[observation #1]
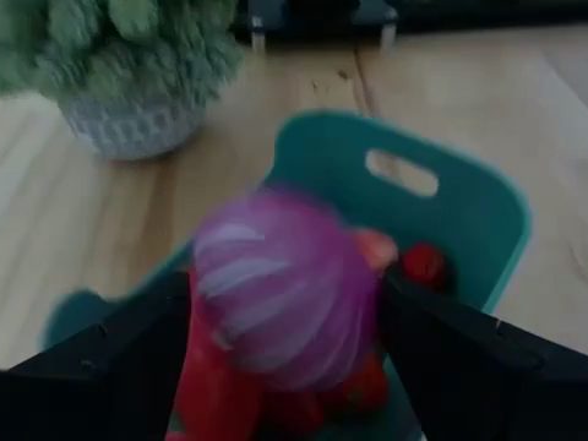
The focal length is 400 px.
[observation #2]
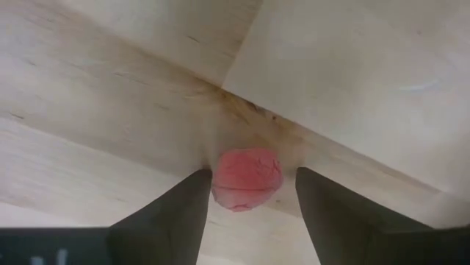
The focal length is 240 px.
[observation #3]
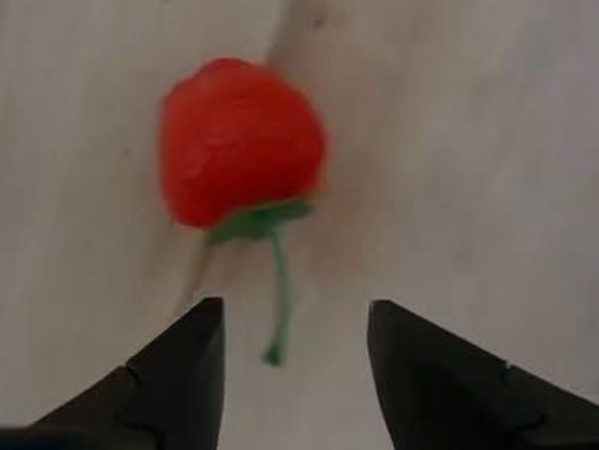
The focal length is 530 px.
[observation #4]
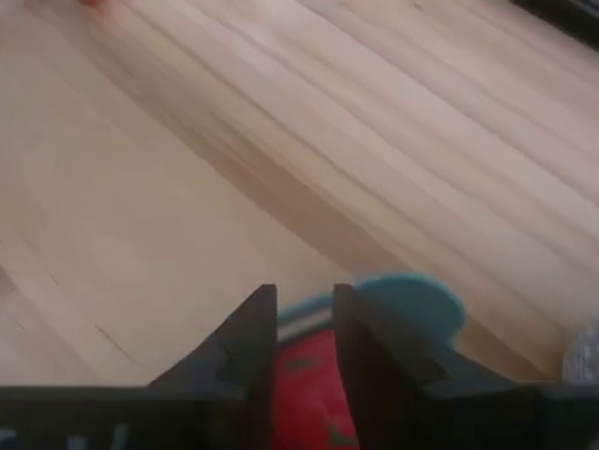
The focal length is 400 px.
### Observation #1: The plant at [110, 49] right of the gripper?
no

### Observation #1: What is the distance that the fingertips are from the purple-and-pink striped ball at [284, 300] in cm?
1.5 centimeters

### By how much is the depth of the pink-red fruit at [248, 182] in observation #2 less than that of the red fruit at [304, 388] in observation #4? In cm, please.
4.4 centimeters

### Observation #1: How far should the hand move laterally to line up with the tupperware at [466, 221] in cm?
right by 7.5 centimeters

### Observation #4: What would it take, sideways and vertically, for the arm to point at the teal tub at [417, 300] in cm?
right by 4.1 centimeters, then down by 1.9 centimeters

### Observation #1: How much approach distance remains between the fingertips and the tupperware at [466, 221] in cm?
5.0 centimeters

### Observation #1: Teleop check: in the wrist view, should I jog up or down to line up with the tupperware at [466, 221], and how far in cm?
up by 0.4 centimeters

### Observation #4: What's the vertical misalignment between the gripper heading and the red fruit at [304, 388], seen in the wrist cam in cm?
down by 4.2 centimeters

